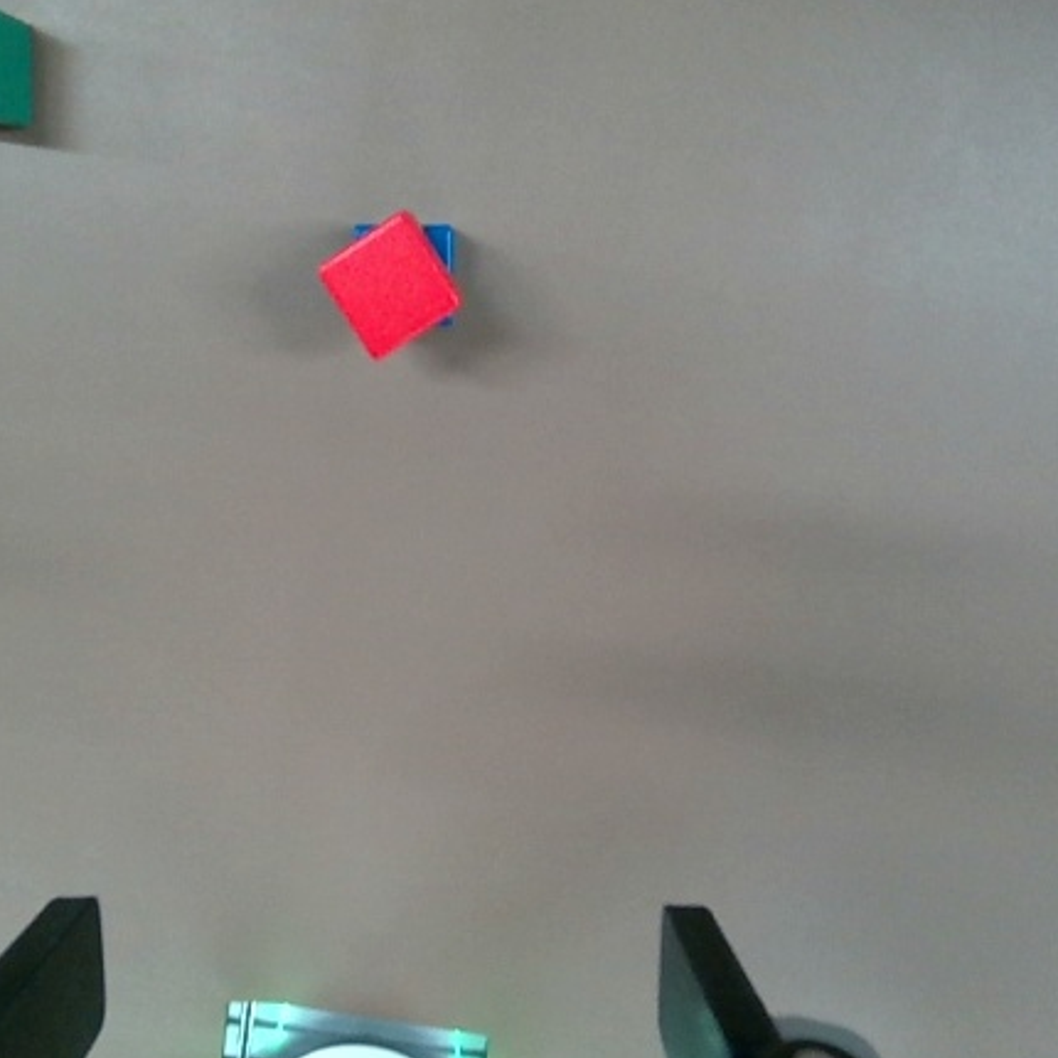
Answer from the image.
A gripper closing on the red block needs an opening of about 5 cm.
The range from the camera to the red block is 44 cm.
